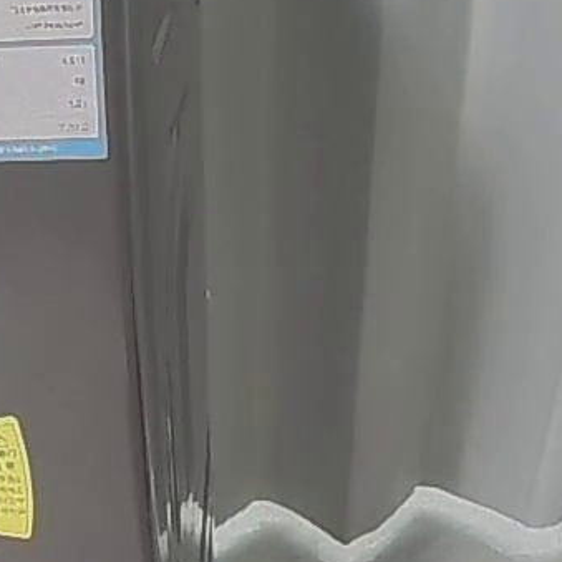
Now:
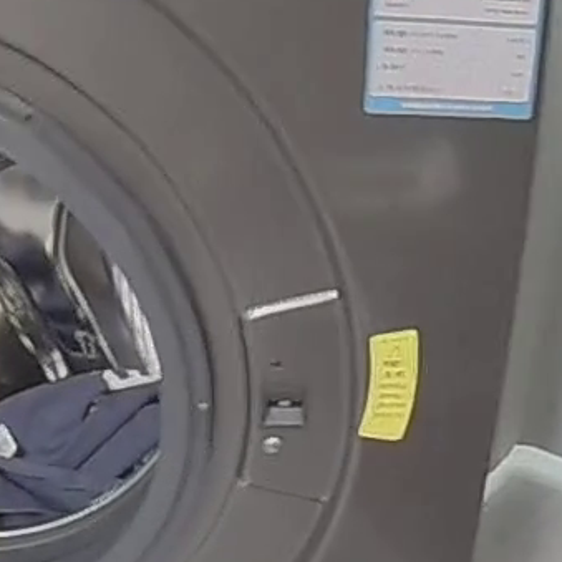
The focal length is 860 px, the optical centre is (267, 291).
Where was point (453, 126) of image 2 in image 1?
[10, 173]
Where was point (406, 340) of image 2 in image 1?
[6, 427]
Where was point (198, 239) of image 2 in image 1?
out of view
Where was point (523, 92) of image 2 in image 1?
[91, 124]
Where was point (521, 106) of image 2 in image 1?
[92, 143]
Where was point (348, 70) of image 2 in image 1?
out of view
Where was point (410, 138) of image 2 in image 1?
out of view
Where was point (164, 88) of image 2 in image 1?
out of view
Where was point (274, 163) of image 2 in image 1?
out of view
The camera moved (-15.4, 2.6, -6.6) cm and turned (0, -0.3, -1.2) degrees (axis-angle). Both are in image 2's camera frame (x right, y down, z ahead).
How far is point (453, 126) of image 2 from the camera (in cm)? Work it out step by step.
In image 1: (10, 173)
Lens distortion: too large to triangulate
Estimated depth ~ 33.7 cm
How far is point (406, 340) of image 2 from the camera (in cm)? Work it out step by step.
In image 1: (6, 427)
Lens distortion: too large to triangulate
Estimated depth ~ 37.4 cm
